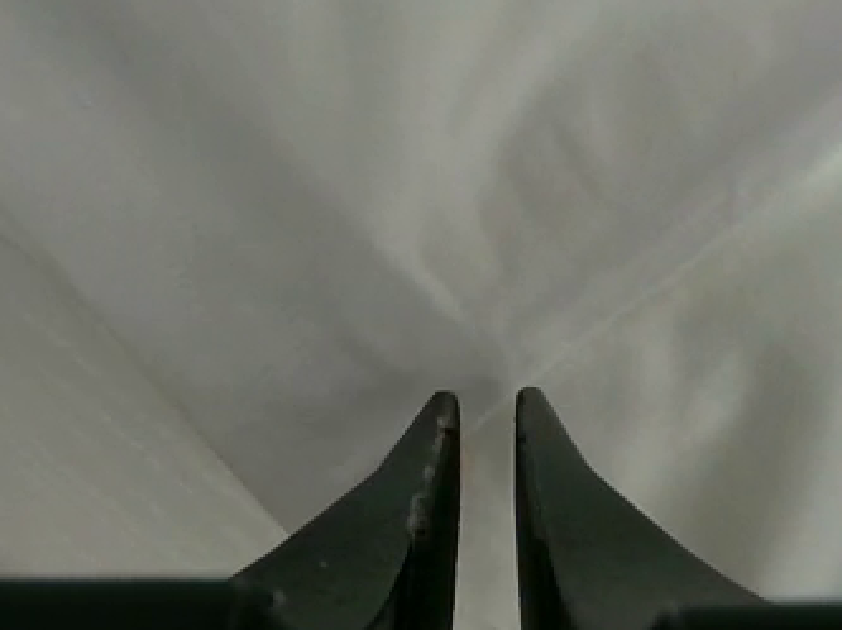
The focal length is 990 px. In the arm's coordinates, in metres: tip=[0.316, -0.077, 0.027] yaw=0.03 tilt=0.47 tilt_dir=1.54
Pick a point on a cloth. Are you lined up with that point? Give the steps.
Cloth: pixel (190, 74)
Where the gripper would land: (476, 362)
Error right in the picture ≈ -0.040 m
Error up in the picture ≈ 0.049 m
Picture right, in the arm's axes = (cos(yaw), sin(yaw)) = (cos(0.03), sin(0.03)) = (1.000, 0.030)
Picture up, in the arm's axes = (-sin(yaw), cos(yaw)) = (-0.030, 1.000)
Move = error right · picture right + error up · picture up = -0.040 · (1.000, 0.030) + 0.049 · (-0.030, 1.000) = (-0.041, 0.048) m
Goal = tip + move = (0.316, -0.077) + (-0.041, 0.048) = (0.275, -0.029) m
Length of the move = √((-0.041)² + 0.048²) = 0.063 m
Lined up (within 0.02 m)? 0.063 ≥ 0.02, so no
